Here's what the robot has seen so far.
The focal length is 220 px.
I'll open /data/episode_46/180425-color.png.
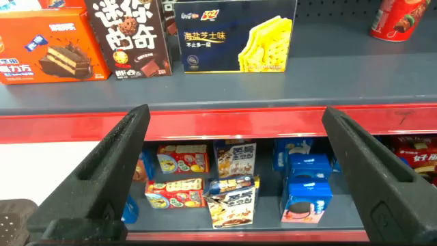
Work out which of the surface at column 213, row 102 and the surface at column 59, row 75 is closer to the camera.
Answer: surface at column 213, row 102
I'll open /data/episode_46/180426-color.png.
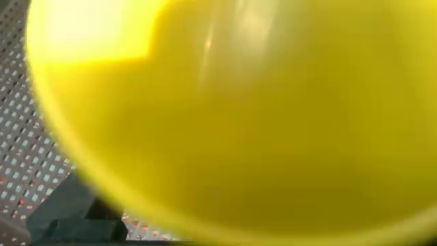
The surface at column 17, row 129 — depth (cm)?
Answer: 26.5
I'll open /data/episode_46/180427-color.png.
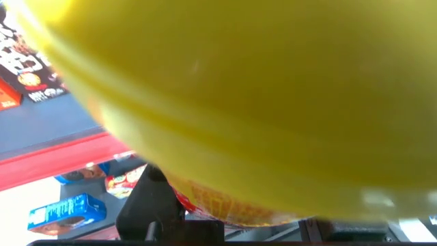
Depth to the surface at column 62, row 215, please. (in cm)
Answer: 51.7
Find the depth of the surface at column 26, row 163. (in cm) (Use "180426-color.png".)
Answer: 25.6
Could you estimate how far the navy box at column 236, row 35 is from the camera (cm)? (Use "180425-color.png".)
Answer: 31.8
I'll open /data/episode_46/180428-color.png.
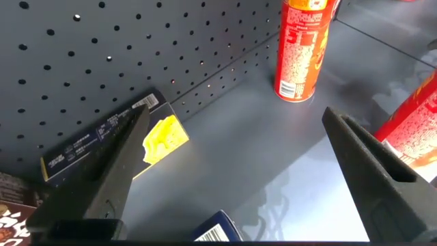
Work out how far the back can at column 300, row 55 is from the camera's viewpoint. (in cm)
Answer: 28.2
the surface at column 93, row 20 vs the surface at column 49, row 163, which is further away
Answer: surface at column 49, row 163
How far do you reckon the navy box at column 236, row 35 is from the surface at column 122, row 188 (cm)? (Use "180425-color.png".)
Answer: 27.9
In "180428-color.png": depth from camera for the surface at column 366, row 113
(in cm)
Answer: 34.2
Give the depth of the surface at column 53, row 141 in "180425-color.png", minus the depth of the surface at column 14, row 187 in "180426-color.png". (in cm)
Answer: 7.0
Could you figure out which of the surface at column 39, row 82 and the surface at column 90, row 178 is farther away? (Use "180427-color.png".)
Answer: surface at column 90, row 178
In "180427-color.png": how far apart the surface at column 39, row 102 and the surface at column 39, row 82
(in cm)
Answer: 3.5
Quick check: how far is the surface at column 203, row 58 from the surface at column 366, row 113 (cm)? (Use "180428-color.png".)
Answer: 26.0
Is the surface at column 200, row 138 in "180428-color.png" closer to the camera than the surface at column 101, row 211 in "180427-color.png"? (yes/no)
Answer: yes
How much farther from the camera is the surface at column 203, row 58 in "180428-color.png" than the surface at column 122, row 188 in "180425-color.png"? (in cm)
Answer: 22.2
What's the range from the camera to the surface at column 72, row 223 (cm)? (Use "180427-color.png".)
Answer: 55.2
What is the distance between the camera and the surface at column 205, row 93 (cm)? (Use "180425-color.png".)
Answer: 32.1
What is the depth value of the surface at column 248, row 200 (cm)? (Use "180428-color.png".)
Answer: 30.0
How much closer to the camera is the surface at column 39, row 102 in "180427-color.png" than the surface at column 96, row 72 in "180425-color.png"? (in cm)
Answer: 4.7
